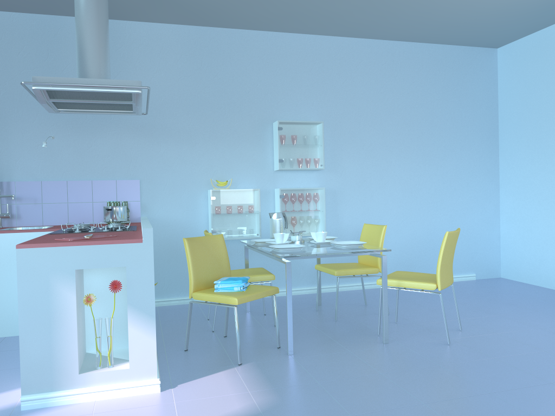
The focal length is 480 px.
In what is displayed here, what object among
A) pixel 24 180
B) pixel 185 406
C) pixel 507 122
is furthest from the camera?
pixel 507 122

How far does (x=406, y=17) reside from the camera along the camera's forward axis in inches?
167

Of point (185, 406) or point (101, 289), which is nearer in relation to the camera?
point (185, 406)

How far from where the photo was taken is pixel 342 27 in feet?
14.6

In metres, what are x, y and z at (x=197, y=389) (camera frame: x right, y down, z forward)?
(-0.40, 0.89, 2.37)

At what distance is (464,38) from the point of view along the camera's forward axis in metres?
4.85

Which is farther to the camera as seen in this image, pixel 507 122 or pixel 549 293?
pixel 507 122

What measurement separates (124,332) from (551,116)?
420 centimetres

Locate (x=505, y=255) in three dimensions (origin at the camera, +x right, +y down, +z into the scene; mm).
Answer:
(2467, 512, 5191)

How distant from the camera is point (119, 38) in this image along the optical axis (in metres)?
4.15

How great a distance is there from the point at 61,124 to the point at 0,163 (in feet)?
1.86

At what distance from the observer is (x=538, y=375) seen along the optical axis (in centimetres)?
243

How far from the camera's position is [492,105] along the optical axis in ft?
17.1

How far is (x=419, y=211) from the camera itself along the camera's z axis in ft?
16.3

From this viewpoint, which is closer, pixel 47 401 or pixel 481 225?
pixel 47 401

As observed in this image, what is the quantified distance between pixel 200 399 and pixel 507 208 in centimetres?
415

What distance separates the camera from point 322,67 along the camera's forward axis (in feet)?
15.3

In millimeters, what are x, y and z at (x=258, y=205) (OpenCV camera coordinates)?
(-174, -27, 4340)

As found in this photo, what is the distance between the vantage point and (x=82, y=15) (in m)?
3.04

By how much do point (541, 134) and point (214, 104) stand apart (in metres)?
3.15

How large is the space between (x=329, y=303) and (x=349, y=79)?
2181 millimetres

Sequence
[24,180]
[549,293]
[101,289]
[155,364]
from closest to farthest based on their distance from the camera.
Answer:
1. [155,364]
2. [101,289]
3. [24,180]
4. [549,293]

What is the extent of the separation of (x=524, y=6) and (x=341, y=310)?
118 inches
